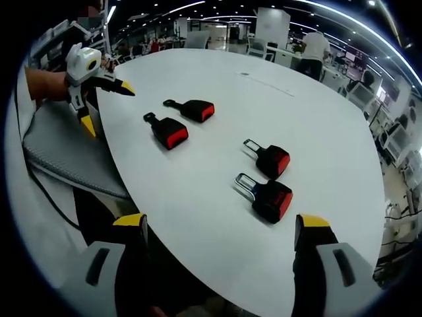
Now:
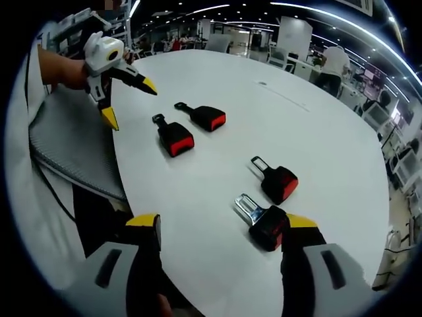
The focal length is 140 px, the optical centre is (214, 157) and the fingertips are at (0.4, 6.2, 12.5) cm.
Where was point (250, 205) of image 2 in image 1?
[249, 183]
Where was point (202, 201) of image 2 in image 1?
[203, 185]
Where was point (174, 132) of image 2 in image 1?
[167, 127]
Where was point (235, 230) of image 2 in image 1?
[238, 207]
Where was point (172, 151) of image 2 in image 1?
[168, 144]
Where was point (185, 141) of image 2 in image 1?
[179, 133]
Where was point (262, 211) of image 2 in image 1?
[261, 186]
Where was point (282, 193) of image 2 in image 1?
[277, 168]
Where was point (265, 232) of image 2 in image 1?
[267, 204]
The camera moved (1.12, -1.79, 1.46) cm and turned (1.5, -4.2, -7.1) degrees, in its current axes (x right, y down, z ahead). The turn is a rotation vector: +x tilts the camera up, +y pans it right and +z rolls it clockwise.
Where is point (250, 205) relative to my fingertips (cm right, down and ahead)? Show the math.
Match in image 1: (249, 183)
Lens distortion: too large to triangulate
Depth by eye ~ 20.2 cm
Right of the camera ~ 5.6 cm
Down from the camera ~ 7.5 cm
From the fingertips = (right, down, depth) - fingertips = (5.6, 7.5, 20.2) - (0.4, 6.2, 12.5) = (5.2, 1.3, 7.7) cm
Is that point where the fingertips would close? no
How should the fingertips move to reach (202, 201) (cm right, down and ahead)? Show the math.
Match in image 1: (203, 185)
Lens distortion: too large to triangulate
Depth by eye ~ 20.2 cm
Right of the camera ~ -1.7 cm
Down from the camera ~ 6.7 cm
From the fingertips = (right, down, depth) - fingertips = (-1.7, 6.7, 20.2) - (0.4, 6.2, 12.5) = (-2.1, 0.5, 7.7) cm
Is that point where the fingertips would close? no
